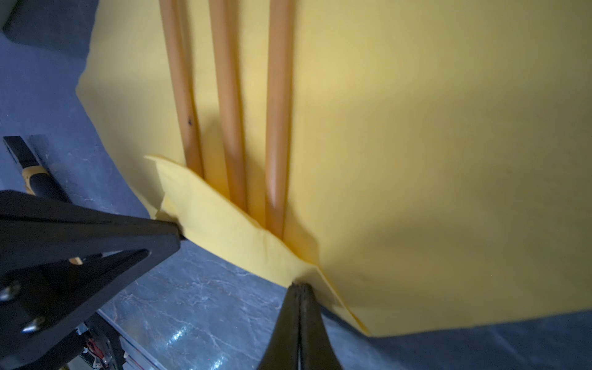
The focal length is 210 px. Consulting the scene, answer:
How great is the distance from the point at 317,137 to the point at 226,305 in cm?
11.7

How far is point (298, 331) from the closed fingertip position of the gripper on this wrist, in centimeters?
2.4

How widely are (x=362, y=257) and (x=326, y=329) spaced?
0.044 meters

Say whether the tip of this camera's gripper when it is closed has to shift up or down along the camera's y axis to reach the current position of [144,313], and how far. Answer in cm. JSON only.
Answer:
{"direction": "down", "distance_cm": 7.2}

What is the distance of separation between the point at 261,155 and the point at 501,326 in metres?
0.095

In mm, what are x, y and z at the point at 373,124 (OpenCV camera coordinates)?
(23, -15, 64)

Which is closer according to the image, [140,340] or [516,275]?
[516,275]

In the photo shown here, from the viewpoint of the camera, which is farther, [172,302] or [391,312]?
[172,302]

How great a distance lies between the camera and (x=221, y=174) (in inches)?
3.85

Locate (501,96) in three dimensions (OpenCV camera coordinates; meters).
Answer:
(0.049, -0.018, 0.050)

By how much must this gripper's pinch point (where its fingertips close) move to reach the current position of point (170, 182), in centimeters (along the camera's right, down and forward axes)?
(-6.4, -4.8, 1.1)

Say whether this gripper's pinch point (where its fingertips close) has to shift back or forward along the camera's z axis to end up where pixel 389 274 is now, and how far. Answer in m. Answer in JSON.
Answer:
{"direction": "back", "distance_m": 0.020}

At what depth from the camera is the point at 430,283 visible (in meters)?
0.069

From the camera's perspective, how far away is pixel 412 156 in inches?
2.42

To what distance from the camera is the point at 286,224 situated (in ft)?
0.291

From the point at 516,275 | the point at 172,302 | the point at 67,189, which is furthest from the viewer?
the point at 67,189

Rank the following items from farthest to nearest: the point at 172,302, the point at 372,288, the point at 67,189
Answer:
the point at 67,189, the point at 172,302, the point at 372,288

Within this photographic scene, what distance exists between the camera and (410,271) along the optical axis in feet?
0.233

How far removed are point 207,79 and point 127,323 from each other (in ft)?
0.942

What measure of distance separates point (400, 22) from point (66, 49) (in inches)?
8.54

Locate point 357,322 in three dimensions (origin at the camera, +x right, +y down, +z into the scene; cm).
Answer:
(2.4, 5.5, 8.4)

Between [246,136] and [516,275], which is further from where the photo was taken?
[246,136]

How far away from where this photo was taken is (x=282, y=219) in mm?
87

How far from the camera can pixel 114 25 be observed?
0.110 meters

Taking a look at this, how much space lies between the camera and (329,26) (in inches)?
2.43

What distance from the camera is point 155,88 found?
0.344ft
